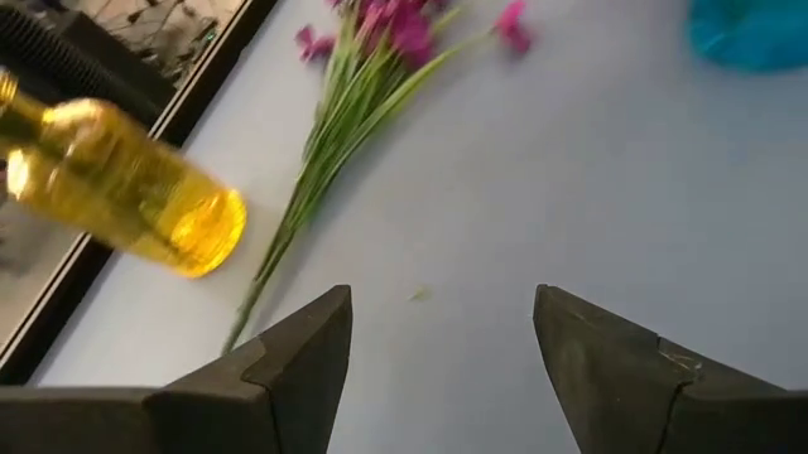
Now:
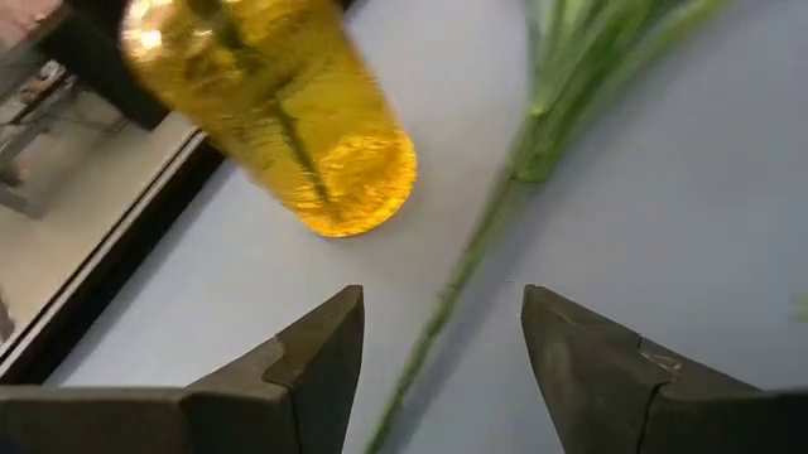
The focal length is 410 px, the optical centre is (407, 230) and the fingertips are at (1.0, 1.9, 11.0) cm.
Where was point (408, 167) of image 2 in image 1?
[235, 221]
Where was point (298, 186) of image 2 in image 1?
[158, 250]
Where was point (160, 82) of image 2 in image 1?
[37, 207]
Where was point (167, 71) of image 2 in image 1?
[38, 199]
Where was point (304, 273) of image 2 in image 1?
[180, 306]
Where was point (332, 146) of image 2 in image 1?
[178, 220]
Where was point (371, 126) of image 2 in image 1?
[201, 201]
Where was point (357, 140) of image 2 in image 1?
[195, 212]
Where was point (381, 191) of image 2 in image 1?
[218, 240]
